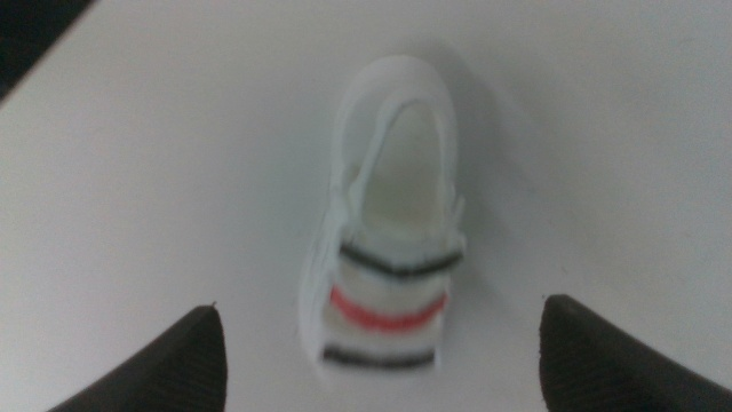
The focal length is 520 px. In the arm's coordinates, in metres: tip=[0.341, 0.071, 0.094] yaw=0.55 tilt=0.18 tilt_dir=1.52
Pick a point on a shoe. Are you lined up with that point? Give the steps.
Shoe: at (383, 258)
Where the gripper would land: (366, 265)
Error right in the picture ≈ 0.005 m
Error up in the picture ≈ 0.003 m
Picture right, in the arm's axes = (cos(yaw), sin(yaw)) = (cos(0.55), sin(0.55)) = (0.853, 0.523)
Picture up, in the arm's axes = (-sin(yaw), cos(yaw)) = (-0.523, 0.853)
Move = error right × picture right + error up × picture up = 0.005 × (0.853, 0.523) + 0.003 × (-0.523, 0.853) = (0.003, 0.005) m
Target = tip + move = (0.341, 0.071) + (0.003, 0.005) = (0.344, 0.076) m
Distance to move = √(0.003² + 0.005²) = 0.006 m
Lined up (within 0.02 m)? 0.006 < 0.02, so yes
